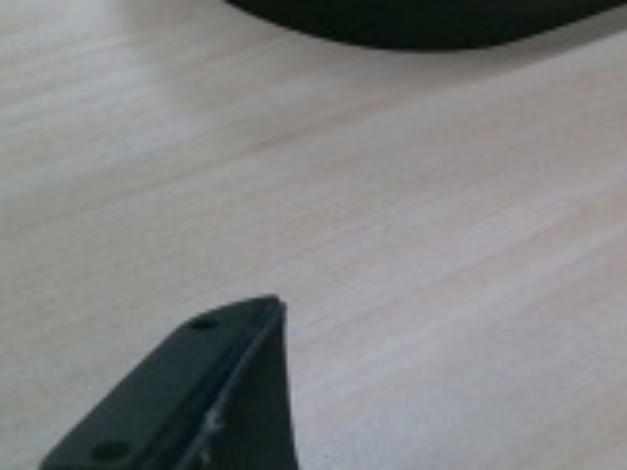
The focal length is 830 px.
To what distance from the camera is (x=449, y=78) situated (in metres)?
0.204

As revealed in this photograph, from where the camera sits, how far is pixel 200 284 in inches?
6.54

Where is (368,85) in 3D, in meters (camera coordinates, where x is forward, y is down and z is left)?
(0.199, -0.035, -0.014)

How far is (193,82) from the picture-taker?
0.639 feet

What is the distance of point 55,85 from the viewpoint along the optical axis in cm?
19.0

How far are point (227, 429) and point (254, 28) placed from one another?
14.0 cm

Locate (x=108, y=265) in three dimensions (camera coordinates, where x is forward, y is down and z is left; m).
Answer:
(0.167, 0.006, 0.037)

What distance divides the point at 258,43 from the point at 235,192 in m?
0.043

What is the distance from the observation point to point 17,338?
158mm

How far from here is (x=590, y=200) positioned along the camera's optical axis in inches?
7.32

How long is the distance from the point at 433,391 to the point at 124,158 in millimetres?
79

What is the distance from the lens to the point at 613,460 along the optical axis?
0.492 feet

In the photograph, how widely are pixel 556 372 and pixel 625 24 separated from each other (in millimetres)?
113

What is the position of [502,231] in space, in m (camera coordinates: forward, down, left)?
(0.179, -0.001, -0.042)

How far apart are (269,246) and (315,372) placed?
29 mm

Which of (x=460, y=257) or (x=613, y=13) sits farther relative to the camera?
(x=613, y=13)

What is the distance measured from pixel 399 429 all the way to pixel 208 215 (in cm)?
5.8

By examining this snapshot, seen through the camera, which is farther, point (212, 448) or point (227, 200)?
point (227, 200)

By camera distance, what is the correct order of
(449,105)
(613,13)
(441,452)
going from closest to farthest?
(441,452) < (449,105) < (613,13)

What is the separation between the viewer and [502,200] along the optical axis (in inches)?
7.23

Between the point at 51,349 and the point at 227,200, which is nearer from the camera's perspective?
the point at 51,349

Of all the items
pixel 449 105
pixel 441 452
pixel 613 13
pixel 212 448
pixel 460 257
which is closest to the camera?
pixel 212 448

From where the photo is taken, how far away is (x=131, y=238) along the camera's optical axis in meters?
0.171
